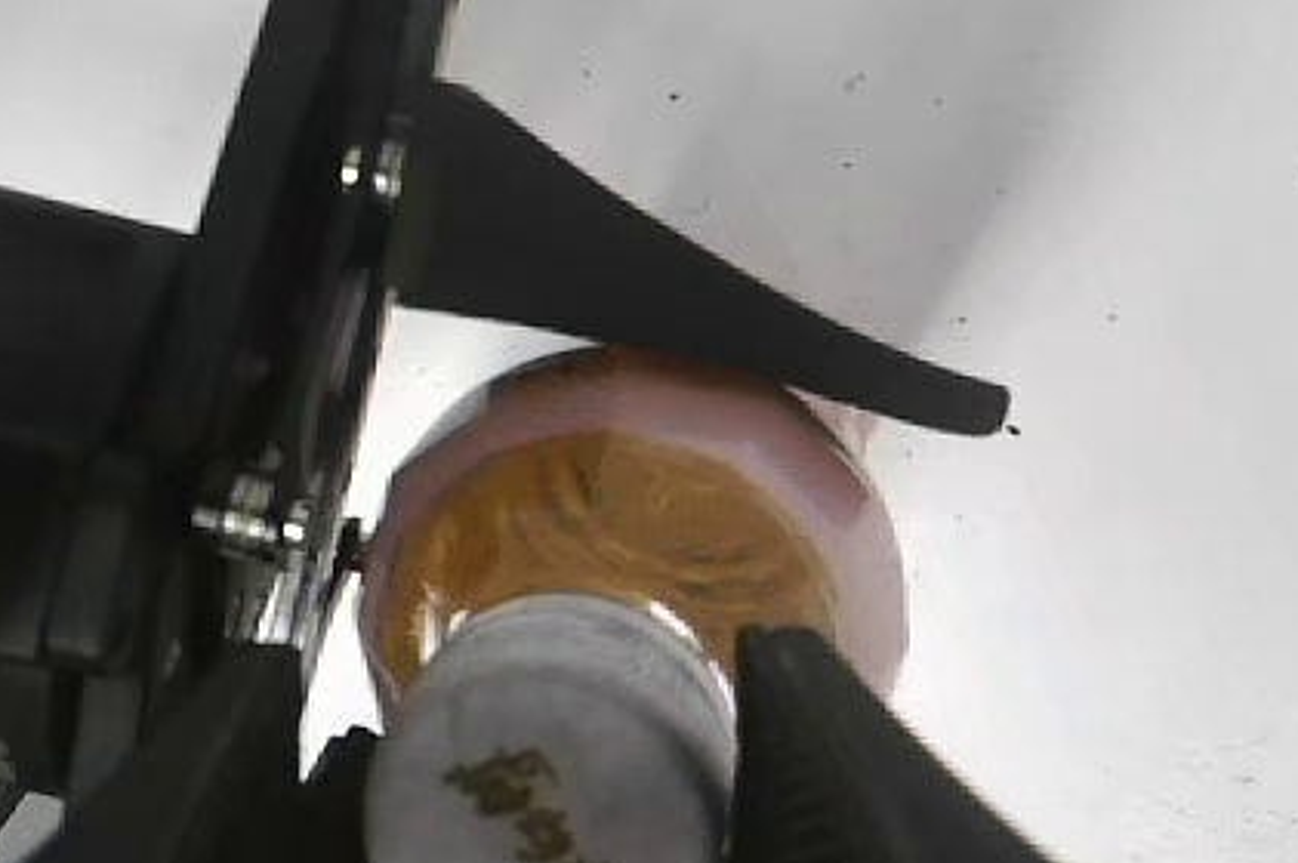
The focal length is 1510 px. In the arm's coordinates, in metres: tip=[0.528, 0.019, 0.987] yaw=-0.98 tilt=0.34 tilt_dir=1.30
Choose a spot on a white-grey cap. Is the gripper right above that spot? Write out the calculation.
White-grey cap: at (550, 768)
Spot straight below the gripper: (520, 750)
Offset right in the image ~ 0.003 m
Offset up in the image ~ 0.001 m
Image right, in the arm's axes = (cos(yaw), sin(yaw)) = (cos(-0.98), sin(-0.98)) = (0.557, -0.830)
Image up, in the arm's axes = (-sin(yaw), cos(yaw)) = (0.830, 0.557)
Move = offset right * image right + offset up * image up = 0.003 * (0.557, -0.830) + 0.001 * (0.830, 0.557) = (0.003, -0.002) m
Target = tip + move = (0.528, 0.019) + (0.003, -0.002) = (0.531, 0.017) m
Length of the move = sqrt(0.003**2 + (-0.002)**2) = 0.004 m
Lined up (within 0.02 m)? 0.004 < 0.02, so yes
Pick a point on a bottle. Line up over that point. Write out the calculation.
Bottle: at (621, 507)
Spot straight below the gripper: (520, 750)
Offset right in the image ~ 0.003 m
Offset up in the image ~ 0.012 m
Image right, in the arm's axes = (cos(yaw), sin(yaw)) = (cos(-0.98), sin(-0.98)) = (0.557, -0.830)
Image up, in the arm's axes = (-sin(yaw), cos(yaw)) = (0.830, 0.557)
Move = offset right * image right + offset up * image up = 0.003 * (0.557, -0.830) + 0.012 * (0.830, 0.557) = (0.012, 0.004) m
Target = tip + move = (0.528, 0.019) + (0.012, 0.004) = (0.540, 0.023) m
Length of the move = sqrt(0.012**2 + 0.004**2) = 0.013 m
Lined up before moving (within 0.02 m)? 0.013 < 0.02, so yes
